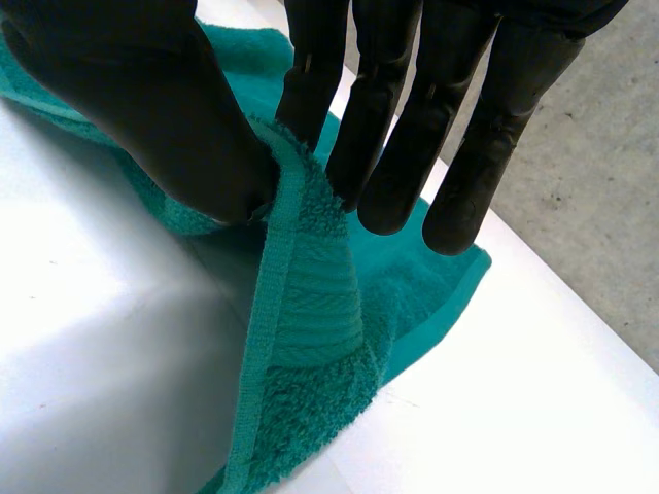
> What's the z-distance of the surface at <105, 374> from the camera, in cm?
~15.3 cm
> Estimate the true distance between the surface at <105, 374> and the surface at <45, 309>. Use cm.
~3.5 cm
> What's the depth of the surface at <91, 380> in this frame, in cm?
~14.9 cm
> please estimate depth for the surface at <626, 410>
Use cm.
~39.2 cm
> How far from the camera would you say the surface at <45, 309> is, in cm?
~15.5 cm
> Find the distance between the surface at <39, 206> and the camera. Use cm.
~18.3 cm
> Is the camera more than 10 cm away from the surface at <561, 438>? Reply YES or NO.
YES
